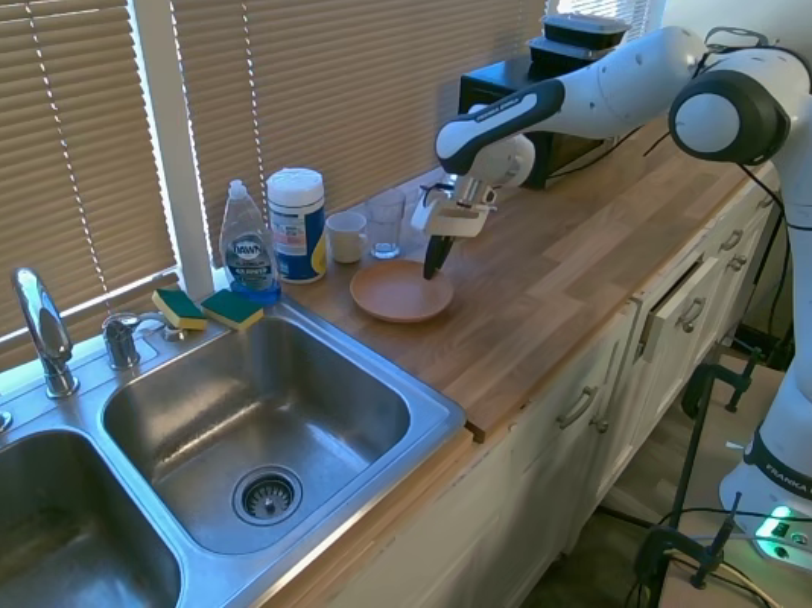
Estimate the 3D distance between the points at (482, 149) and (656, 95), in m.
0.266
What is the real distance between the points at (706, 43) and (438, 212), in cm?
49.7
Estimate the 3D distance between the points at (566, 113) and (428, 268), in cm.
44.2
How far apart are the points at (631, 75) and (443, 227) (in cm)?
44.7
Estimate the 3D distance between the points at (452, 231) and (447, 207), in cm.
6.2
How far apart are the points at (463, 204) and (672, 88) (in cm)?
44.3
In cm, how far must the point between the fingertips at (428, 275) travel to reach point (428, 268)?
2.1
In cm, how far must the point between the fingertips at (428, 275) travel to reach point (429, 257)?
4.2
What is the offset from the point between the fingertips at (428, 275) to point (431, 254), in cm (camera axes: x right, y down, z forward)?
0.3, -4.3, -2.4
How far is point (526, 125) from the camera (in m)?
0.902
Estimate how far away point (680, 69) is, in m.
0.754
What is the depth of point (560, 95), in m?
0.862
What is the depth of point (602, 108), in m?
0.838
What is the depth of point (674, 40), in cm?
75.6
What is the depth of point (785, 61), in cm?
70.6
